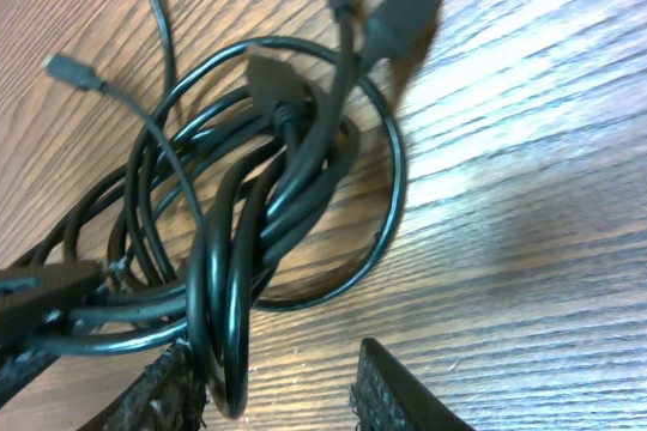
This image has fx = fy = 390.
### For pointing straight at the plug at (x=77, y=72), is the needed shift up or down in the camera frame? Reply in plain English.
Go up.

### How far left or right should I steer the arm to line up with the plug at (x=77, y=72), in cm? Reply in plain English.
Just about 10.8 centimetres left.

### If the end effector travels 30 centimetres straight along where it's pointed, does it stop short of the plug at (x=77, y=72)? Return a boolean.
false

